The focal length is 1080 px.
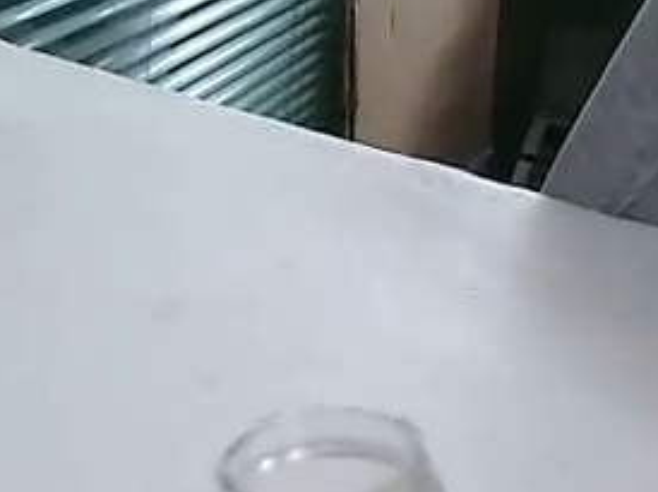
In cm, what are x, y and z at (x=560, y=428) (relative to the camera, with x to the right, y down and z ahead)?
(7.7, 6.0, 35.4)

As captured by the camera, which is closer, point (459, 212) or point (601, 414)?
point (601, 414)

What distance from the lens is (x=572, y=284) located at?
429mm

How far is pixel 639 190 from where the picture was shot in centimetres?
50.7

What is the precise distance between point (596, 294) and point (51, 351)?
8.20 inches

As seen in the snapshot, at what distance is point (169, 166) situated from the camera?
50.0cm

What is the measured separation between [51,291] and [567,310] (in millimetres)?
197

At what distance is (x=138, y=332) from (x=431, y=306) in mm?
111

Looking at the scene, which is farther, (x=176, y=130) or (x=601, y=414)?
(x=176, y=130)

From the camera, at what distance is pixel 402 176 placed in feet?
1.656

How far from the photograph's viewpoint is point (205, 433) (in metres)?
0.347

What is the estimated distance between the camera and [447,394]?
366 millimetres

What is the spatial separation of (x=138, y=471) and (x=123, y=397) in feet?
0.121

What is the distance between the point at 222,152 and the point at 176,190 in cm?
4.2

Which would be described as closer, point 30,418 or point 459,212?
point 30,418

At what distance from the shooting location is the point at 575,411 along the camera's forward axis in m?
0.362

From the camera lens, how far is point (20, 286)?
41.6 cm

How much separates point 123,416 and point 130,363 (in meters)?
0.028

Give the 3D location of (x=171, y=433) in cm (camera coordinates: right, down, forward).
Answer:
(-5.1, 6.0, 34.6)

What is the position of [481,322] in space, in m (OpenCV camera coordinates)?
(0.057, 0.029, 0.404)

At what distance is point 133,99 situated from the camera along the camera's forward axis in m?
0.561
